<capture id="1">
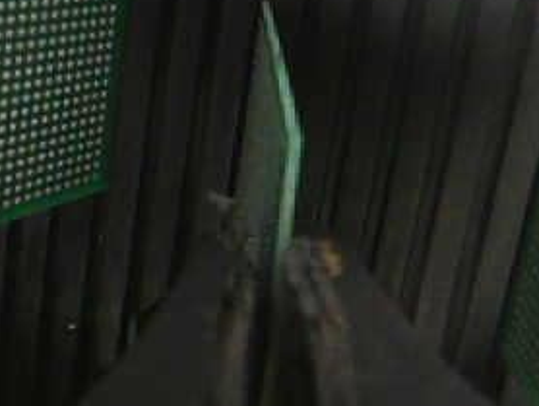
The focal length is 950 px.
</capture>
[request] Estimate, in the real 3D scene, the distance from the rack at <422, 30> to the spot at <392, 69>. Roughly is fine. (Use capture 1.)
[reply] 1cm.
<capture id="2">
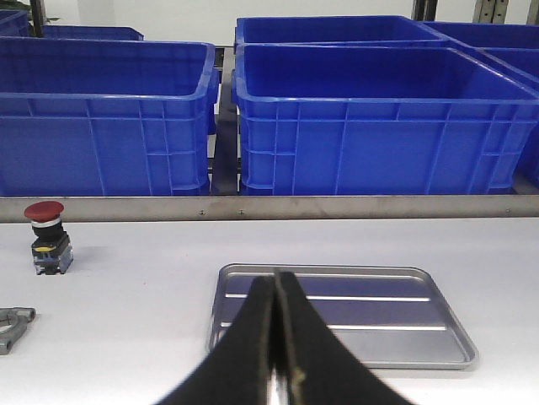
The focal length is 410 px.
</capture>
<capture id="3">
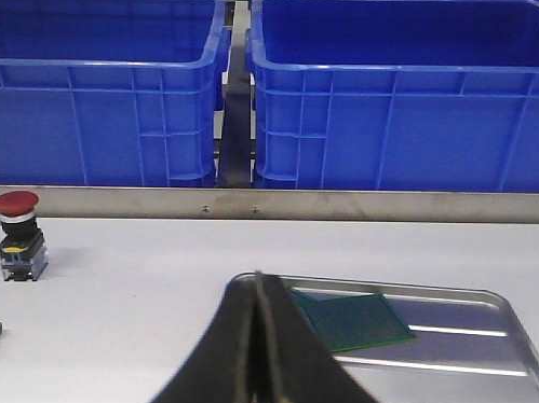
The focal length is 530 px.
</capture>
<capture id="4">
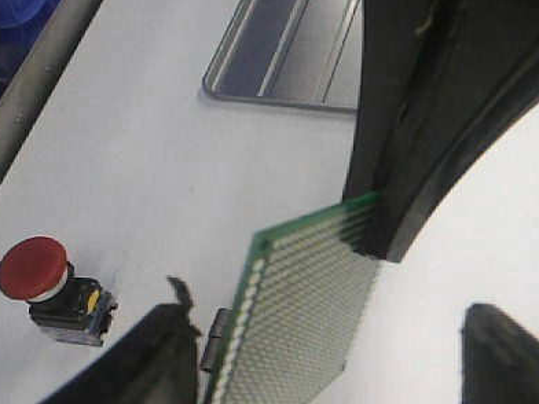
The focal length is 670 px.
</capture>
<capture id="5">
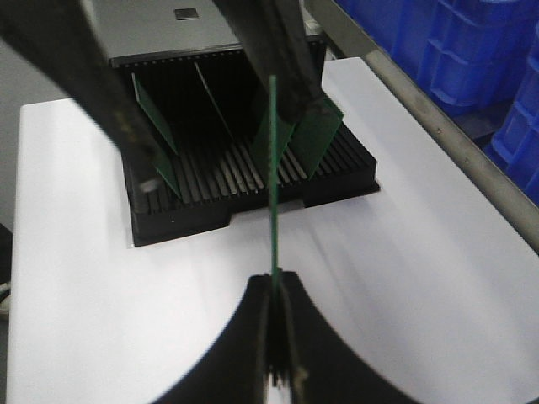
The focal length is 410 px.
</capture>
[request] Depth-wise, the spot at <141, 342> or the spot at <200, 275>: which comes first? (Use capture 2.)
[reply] The spot at <141, 342>.
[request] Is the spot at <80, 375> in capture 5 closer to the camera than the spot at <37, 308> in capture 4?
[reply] Yes.
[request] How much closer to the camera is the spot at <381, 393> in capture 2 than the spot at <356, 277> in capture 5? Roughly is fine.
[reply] 33cm.
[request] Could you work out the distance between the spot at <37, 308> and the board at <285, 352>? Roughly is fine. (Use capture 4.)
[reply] 29cm.
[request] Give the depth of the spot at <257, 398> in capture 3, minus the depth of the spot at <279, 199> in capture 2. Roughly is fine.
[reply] -50cm.
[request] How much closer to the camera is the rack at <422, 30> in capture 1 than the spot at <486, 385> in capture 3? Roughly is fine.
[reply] 22cm.
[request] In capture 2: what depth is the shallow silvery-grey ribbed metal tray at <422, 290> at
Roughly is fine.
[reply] 45cm.
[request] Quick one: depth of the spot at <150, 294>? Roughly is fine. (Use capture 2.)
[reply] 44cm.
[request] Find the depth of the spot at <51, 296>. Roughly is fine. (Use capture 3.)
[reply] 46cm.
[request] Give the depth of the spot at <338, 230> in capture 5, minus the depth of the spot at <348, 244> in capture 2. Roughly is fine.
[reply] -12cm.
